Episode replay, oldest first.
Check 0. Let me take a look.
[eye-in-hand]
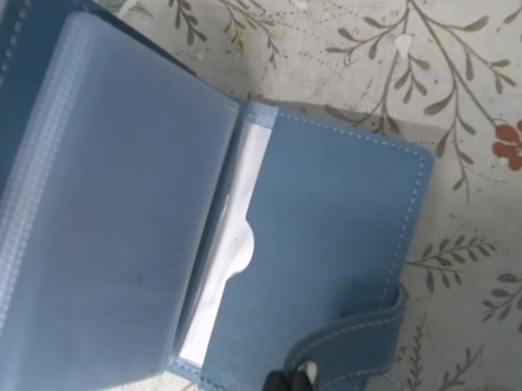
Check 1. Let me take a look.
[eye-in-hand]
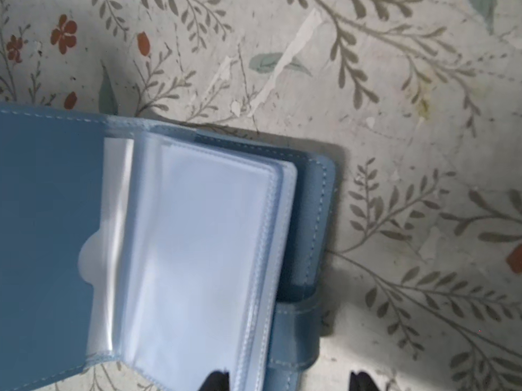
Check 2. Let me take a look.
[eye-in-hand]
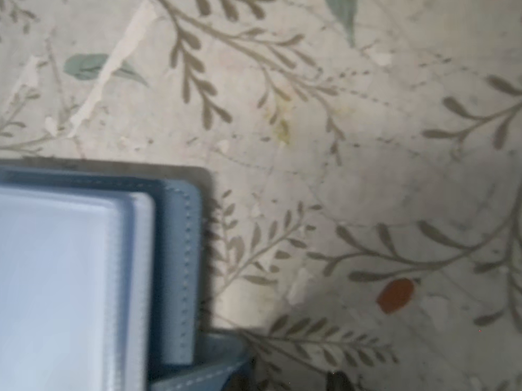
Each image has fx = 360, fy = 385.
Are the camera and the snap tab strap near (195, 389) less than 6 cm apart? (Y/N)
N
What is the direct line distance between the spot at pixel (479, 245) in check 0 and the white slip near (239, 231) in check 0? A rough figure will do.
Looks like 9 cm.
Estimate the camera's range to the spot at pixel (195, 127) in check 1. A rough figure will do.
I'd say 14 cm.
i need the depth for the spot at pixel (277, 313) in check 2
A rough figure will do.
The camera is 10 cm from the spot at pixel (277, 313) in check 2.
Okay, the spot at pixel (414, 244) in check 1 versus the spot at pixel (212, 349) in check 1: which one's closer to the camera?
The spot at pixel (414, 244) in check 1 is in front.
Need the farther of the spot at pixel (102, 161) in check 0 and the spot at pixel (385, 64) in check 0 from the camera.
The spot at pixel (385, 64) in check 0 is further.
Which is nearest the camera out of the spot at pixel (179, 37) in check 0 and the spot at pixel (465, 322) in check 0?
The spot at pixel (465, 322) in check 0 is the nearer one.
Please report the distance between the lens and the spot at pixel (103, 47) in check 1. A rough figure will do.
Close to 16 cm.
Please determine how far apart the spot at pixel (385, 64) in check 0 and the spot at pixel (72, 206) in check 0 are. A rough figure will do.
About 12 cm.
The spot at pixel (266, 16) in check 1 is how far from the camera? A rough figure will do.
Close to 13 cm.
